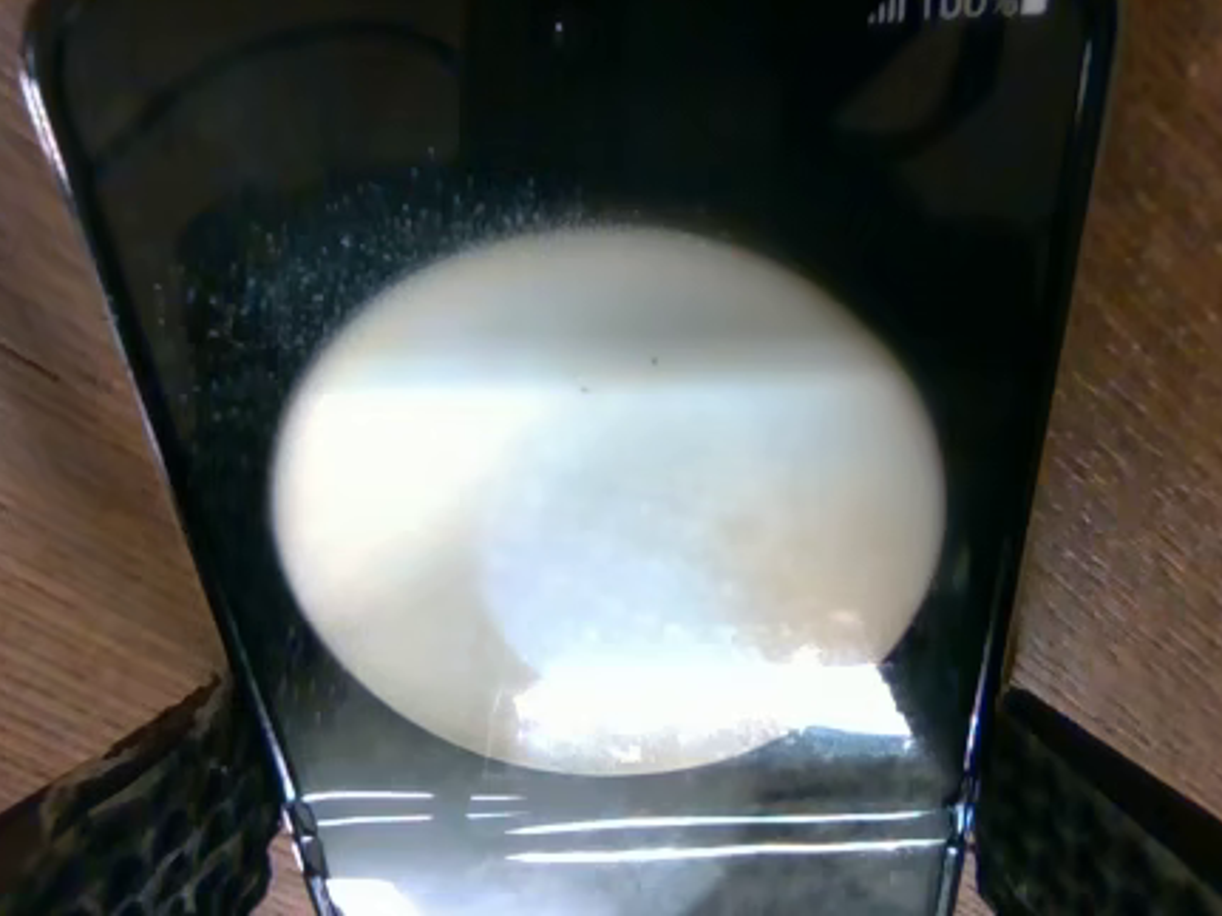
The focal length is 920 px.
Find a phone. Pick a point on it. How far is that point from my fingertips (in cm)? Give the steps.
Where the fingertips would meet: pixel (633, 732), depth ~ 9.5 cm
Phone: pixel (789, 77), depth ~ 6.4 cm
Forward = object depth - fingertip depth = 6.4 - 9.5 = -3.1 cm
Right of the fingertips ~ 1.1 cm
Down from the fingertips ~ -5.7 cm
Total distance = sqrt(forward**2 + right**2 + down**2) = sqrt((-3.1)**2 + 1.1**2 + (-5.7)**2) = 6.6 cm
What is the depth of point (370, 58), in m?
0.064
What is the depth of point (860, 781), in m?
0.091
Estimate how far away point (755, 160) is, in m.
0.067
